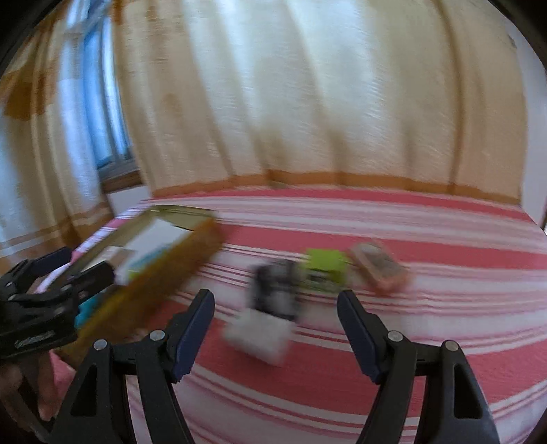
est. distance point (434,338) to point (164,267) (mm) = 285
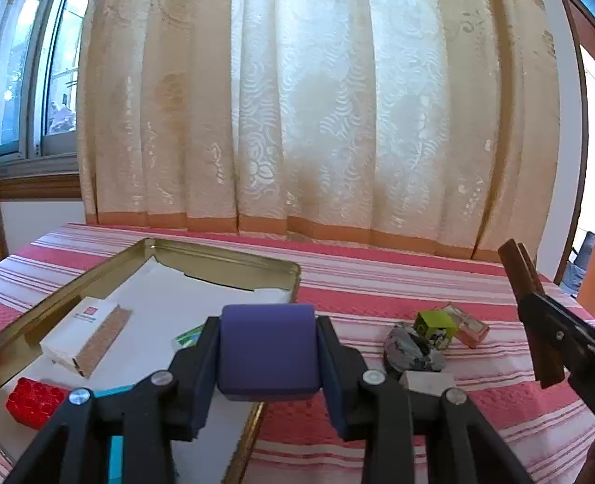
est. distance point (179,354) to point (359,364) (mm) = 61
